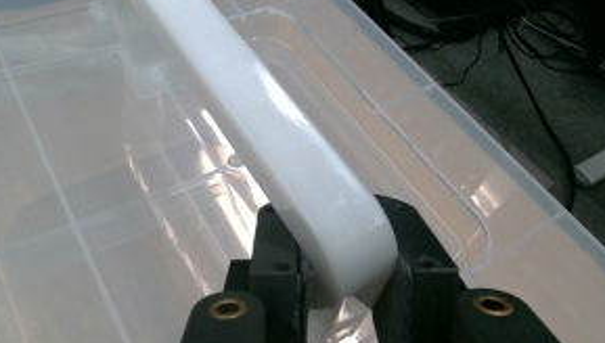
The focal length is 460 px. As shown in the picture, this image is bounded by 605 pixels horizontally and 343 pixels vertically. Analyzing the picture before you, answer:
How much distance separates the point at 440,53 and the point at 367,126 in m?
1.28

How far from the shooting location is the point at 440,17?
5.452 feet

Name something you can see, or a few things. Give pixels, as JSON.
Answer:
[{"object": "white handle", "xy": [273, 149]}]

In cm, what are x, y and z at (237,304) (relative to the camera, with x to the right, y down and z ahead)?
(-1.1, 2.2, 7.3)

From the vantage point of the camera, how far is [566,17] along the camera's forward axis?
176.6cm

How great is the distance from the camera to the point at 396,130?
0.40 metres

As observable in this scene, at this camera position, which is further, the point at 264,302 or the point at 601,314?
the point at 601,314

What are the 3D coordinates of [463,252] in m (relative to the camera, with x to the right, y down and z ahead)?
(0.119, 0.060, 0.334)

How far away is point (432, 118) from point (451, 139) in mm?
27

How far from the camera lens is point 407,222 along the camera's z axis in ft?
0.32

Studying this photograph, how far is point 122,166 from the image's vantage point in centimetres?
32.3

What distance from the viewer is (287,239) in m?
0.09

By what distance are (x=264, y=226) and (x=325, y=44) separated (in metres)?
0.38

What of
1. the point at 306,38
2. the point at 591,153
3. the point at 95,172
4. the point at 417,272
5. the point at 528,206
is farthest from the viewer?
the point at 591,153

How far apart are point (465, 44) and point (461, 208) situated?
4.591 ft

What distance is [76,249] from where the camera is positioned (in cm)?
28.3

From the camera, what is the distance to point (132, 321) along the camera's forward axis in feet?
0.87

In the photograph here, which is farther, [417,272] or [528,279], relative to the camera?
[528,279]
